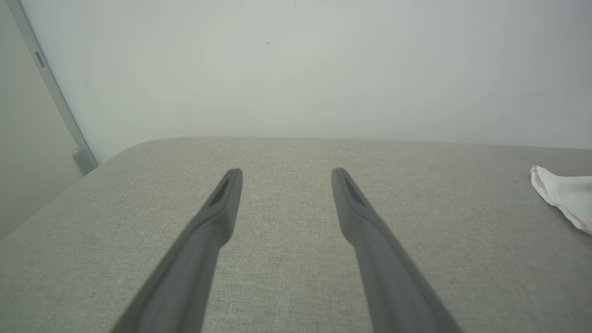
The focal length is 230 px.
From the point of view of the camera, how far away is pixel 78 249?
0.231 metres

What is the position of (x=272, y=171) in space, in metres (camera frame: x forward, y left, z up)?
(0.335, 0.032, -0.018)

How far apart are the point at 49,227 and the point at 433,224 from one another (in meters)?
0.451

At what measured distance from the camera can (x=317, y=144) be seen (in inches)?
16.42

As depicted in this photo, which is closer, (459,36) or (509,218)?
(509,218)

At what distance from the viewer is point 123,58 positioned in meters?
0.552

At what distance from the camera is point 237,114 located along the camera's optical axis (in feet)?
1.990

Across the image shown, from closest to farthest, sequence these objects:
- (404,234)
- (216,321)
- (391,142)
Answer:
(216,321) < (404,234) < (391,142)

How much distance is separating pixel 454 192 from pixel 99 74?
0.819m

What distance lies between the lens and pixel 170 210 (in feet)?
0.895

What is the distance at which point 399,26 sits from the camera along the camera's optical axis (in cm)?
47.3

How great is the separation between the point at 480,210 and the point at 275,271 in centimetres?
24.3

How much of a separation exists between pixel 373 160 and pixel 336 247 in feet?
0.592

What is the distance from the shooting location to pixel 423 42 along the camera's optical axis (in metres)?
0.485

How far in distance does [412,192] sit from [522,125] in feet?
1.748

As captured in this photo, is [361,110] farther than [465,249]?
Yes

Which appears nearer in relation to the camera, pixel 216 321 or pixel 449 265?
pixel 216 321

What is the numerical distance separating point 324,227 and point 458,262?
5.00 inches

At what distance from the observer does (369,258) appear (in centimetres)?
6.5

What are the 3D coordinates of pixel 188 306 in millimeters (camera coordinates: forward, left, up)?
(62, 29, -41)

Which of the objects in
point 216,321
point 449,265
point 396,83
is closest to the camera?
point 216,321

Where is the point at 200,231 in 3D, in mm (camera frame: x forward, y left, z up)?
(77, 32, -25)

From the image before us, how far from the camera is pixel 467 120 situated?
565mm
